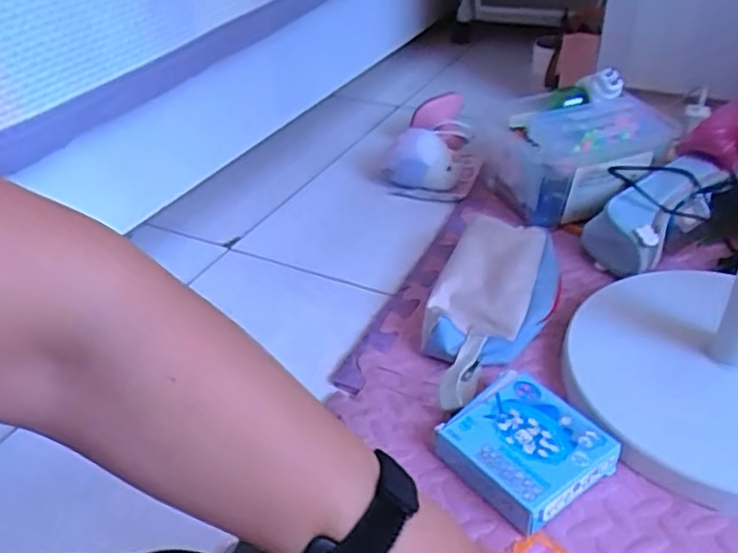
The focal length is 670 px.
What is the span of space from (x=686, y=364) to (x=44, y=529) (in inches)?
22.87

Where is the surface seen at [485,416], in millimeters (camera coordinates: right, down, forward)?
(98, 118, 562)

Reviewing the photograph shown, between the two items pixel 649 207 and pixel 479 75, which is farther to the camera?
pixel 479 75

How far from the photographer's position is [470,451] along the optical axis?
20.90 inches

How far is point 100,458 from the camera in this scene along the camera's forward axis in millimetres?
282

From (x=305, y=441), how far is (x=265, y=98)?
94.1 centimetres

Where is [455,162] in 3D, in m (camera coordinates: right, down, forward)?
(0.127, -0.168, 0.981)

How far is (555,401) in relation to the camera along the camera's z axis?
566 mm

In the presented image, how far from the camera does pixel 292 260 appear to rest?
850 mm

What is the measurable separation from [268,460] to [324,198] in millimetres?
767

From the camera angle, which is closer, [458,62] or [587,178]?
[587,178]

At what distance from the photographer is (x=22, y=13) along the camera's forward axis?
591 millimetres

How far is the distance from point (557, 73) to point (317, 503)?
1158mm

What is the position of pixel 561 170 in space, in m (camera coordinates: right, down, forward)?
(0.226, -0.125, 0.785)

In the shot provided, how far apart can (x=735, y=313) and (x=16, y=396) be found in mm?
560

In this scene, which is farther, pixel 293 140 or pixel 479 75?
pixel 479 75

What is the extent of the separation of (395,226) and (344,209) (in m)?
0.096

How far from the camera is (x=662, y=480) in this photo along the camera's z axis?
53.3 cm

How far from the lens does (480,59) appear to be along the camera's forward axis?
4.701 feet

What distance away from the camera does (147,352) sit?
0.254 m

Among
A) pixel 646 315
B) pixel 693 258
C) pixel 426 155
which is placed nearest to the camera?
pixel 646 315

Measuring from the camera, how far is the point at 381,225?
0.926m

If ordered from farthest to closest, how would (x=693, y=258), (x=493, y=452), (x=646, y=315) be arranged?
(x=693, y=258)
(x=646, y=315)
(x=493, y=452)
